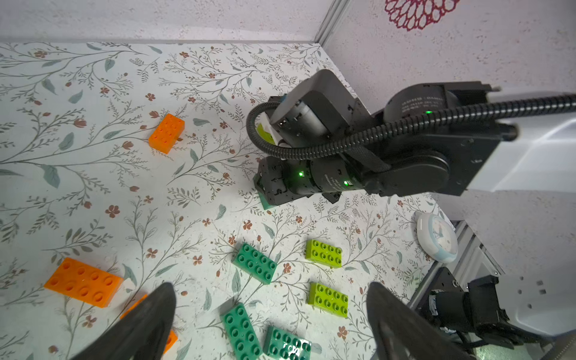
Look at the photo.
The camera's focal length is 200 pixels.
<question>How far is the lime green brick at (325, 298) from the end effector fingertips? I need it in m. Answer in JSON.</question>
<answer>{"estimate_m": 0.277}</answer>
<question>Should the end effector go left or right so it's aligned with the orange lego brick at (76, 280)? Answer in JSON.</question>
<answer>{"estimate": "left"}</answer>
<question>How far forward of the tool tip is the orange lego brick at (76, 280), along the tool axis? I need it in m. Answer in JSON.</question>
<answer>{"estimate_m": 0.093}</answer>
